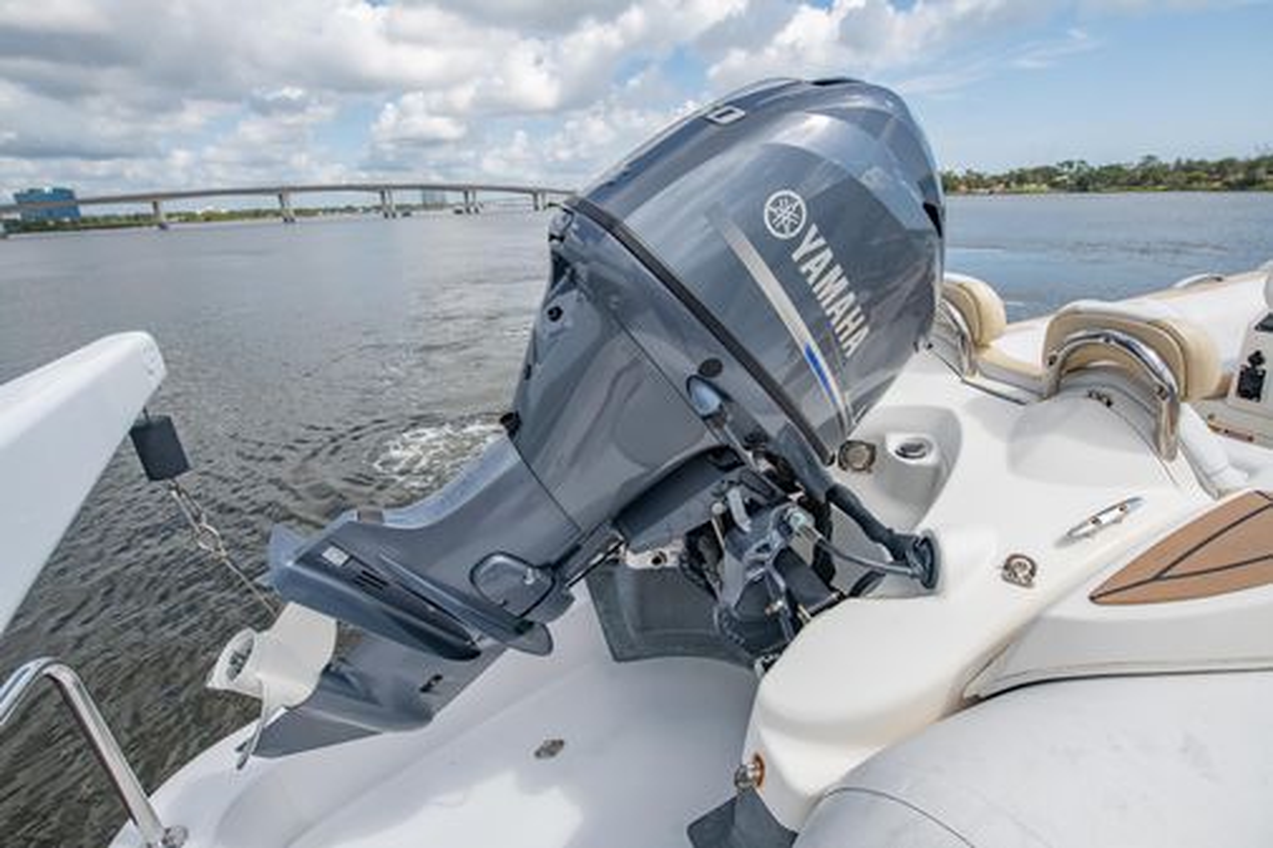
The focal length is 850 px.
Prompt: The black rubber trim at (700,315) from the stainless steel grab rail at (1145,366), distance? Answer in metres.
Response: about 1.03m

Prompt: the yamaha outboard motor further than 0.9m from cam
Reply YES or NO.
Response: YES

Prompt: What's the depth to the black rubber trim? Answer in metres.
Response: about 1.51m

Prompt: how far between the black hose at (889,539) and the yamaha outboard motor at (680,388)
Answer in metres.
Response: about 0.49m

